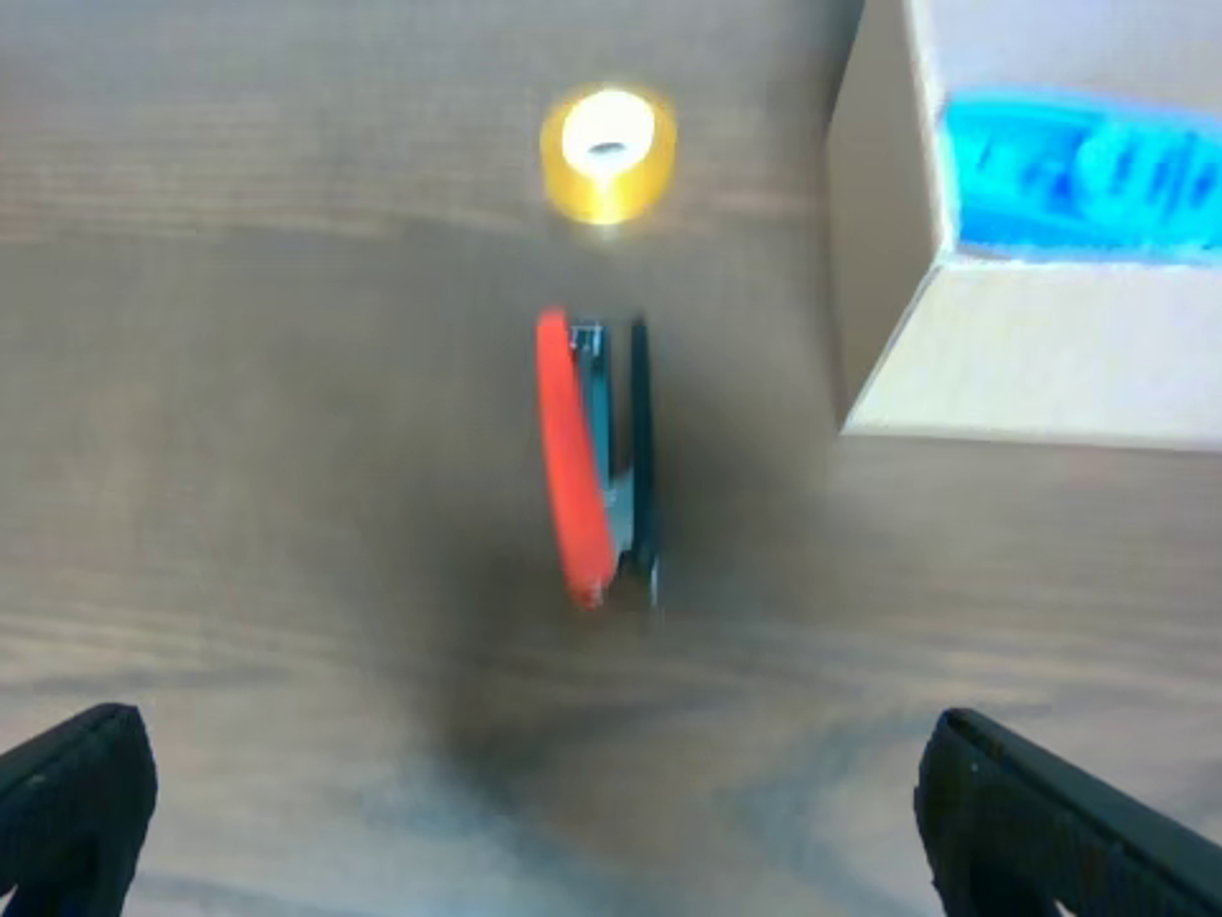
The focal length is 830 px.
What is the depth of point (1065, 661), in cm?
25.4
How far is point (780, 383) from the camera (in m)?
0.30
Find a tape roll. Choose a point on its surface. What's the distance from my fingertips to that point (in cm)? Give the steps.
Where the fingertips would meet: pixel (519, 752), depth ≈ 9.5 cm
Tape roll: pixel (609, 128), depth ≈ 33.0 cm
Forward = object depth - fingertip depth = 33.0 - 9.5 = 23.5 cm
Right of the fingertips ≈ 3.4 cm
Down from the fingertips ≈ -16.6 cm
Straight-line distance = sqrt(forward^2 + right^2 + down^2) = sqrt(23.5^2 + 3.4^2 + (-16.6)^2) = 29.0 cm
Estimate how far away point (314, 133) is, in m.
0.37
